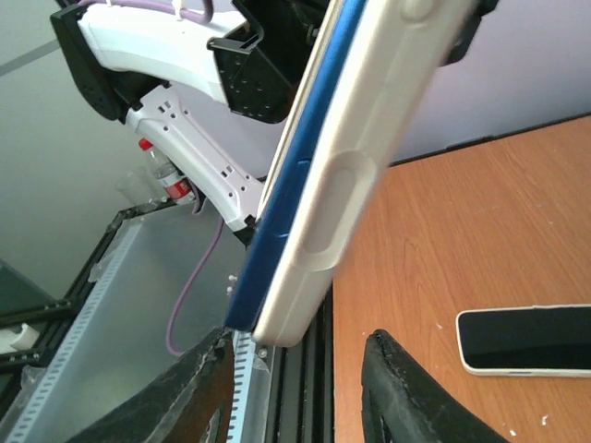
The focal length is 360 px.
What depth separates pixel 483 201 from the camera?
0.552 meters

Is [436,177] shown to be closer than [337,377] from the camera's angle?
No

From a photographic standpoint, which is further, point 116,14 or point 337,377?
point 337,377

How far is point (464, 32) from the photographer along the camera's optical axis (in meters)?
0.133

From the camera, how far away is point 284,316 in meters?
0.087

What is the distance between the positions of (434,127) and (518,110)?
154 millimetres

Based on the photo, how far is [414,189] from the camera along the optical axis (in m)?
0.627

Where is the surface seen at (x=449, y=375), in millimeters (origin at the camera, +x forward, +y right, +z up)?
(395, 170, -171)

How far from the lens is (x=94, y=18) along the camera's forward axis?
0.335 metres

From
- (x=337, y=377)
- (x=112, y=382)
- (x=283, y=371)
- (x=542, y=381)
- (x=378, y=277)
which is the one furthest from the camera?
(x=112, y=382)

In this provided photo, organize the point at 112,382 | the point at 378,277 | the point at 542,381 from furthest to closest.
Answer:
the point at 112,382 → the point at 378,277 → the point at 542,381

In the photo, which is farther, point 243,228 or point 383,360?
point 243,228

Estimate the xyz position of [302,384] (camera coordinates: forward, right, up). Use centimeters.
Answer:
(45.0, 0.9, -20.6)

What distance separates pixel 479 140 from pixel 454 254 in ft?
0.935

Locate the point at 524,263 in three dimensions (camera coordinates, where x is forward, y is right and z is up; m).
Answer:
(0.455, 0.292, -0.056)

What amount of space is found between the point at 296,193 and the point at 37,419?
2.337ft

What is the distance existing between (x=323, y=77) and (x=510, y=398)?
1.368ft

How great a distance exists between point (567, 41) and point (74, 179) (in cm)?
117.4

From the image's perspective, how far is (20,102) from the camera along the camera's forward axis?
2.878 ft

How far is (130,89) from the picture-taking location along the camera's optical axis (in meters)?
0.398

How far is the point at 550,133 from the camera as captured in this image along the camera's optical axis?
0.602 meters

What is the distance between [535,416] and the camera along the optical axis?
341 millimetres

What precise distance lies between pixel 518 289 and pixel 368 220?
246 mm
